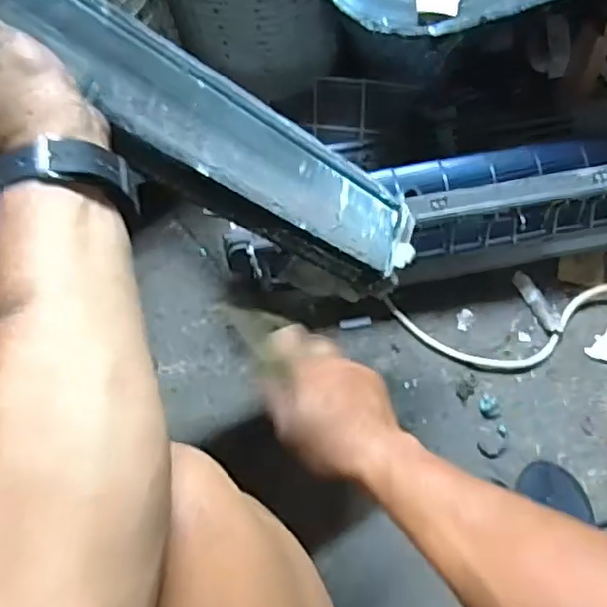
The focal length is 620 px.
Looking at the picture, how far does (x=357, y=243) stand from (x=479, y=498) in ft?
0.79

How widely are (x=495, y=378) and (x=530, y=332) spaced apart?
0.277 feet

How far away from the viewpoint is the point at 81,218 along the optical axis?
1.089 ft

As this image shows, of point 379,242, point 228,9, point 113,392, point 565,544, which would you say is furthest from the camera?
point 228,9

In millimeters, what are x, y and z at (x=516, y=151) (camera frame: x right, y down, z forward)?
(294, -211, 804)

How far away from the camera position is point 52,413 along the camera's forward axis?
11.18 inches

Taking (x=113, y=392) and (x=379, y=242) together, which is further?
(x=379, y=242)

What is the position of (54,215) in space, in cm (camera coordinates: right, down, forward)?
(-12.0, -4.6, 32.5)

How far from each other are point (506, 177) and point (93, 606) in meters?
0.69

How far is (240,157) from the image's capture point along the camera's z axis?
18.77 inches

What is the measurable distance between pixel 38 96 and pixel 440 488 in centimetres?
33.4

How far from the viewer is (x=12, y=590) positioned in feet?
0.83

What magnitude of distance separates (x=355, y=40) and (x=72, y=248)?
0.72 metres

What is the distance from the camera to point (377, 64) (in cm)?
90.8

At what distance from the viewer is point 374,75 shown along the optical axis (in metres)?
0.93

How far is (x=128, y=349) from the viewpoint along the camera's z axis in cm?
31.8

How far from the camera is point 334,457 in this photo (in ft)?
1.60

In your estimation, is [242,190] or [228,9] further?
[228,9]

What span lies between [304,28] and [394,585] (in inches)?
28.56

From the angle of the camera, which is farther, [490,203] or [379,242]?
[490,203]

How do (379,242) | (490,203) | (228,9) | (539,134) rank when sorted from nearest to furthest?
(379,242) → (490,203) → (228,9) → (539,134)

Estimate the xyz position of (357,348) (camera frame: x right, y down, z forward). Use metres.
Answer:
(0.079, 0.057, 0.868)

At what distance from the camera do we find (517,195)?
2.420ft
